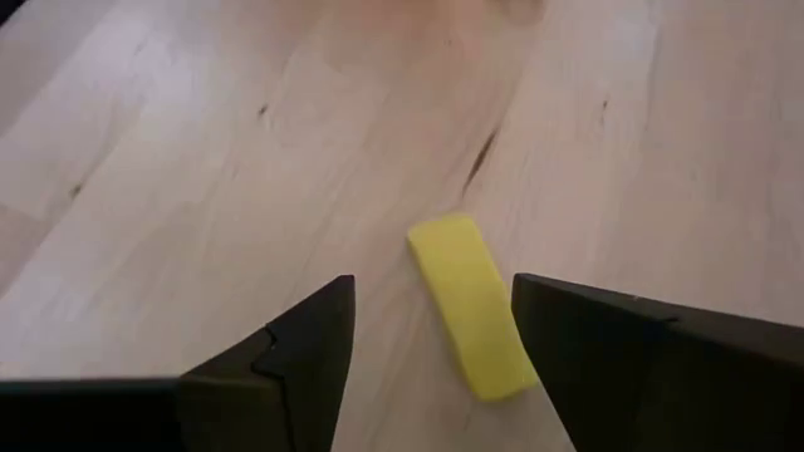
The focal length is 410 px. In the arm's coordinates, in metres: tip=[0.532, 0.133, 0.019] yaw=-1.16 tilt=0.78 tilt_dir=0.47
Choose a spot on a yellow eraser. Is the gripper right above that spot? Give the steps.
Yellow eraser: at (459, 270)
Going straight down, the gripper lands at: (438, 310)
Gap right in the image ≈ 0.007 m
Gap up in the image ≈ 0.012 m
Image right, in the arm's axes = (cos(yaw), sin(yaw)) = (cos(-1.16), sin(-1.16)) = (0.399, -0.917)
Image up, in the arm's axes = (-sin(yaw), cos(yaw)) = (0.917, 0.399)
Move = gap right × image right + gap up × image up = 0.007 × (0.399, -0.917) + 0.012 × (0.917, 0.399) = (0.014, -0.002) m
Target = tip + move = (0.532, 0.133) + (0.014, -0.002) = (0.546, 0.131) m
Distance to move = √(0.014² + (-0.002)²) = 0.014 m
Lined up (within 0.02 m)? 0.014 < 0.02, so yes
